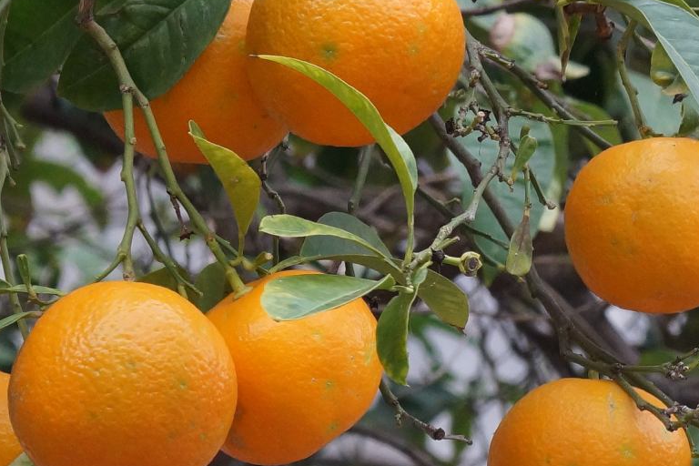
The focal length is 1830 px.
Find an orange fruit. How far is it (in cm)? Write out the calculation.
Pixel: (122, 390)
Opposite edges: (10, 409), (233, 374)
Span in the image = √((233 − 10)² + (409 − 374)²) = 226 px
Physical span ≈ 7.4 cm
Depth = focal length × physical span / span in the image = 1830 × 7.4 / 226 = 59.9 cm
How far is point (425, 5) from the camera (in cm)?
65.4
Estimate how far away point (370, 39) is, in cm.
64.5
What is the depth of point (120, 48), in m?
0.69
